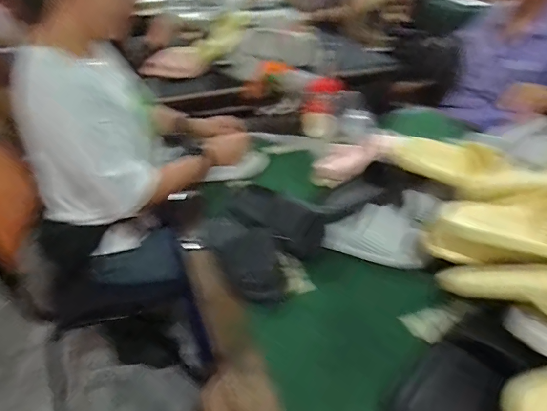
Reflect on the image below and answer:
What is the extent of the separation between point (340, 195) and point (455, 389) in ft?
1.245

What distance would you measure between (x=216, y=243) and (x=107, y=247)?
346 millimetres

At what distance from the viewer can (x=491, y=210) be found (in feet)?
1.991

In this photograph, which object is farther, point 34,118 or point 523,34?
point 523,34

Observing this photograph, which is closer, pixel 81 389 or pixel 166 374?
pixel 81 389

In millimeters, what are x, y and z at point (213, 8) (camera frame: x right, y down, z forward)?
(-311, -1004, 1889)

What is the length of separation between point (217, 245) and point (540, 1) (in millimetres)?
1150

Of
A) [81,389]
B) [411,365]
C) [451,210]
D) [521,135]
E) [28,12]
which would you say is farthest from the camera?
[81,389]

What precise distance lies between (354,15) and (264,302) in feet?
5.377

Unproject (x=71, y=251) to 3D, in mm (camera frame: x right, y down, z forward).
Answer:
(-499, 114, 881)

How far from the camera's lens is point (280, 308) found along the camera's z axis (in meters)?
0.622

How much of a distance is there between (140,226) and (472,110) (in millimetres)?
1149

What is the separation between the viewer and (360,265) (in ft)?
2.307

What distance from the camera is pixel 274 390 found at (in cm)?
53.1

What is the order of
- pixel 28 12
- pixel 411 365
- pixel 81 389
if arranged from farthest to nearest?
pixel 81 389 > pixel 28 12 > pixel 411 365

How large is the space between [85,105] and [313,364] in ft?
2.112

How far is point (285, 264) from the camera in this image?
2.306 ft

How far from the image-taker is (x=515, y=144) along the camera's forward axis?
854 millimetres

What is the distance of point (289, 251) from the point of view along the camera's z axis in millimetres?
725

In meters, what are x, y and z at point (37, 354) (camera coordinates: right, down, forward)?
(-0.765, 0.485, 1.148)

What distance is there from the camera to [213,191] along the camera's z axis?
93.4 centimetres

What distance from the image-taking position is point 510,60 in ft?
4.010

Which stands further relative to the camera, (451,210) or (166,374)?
(166,374)
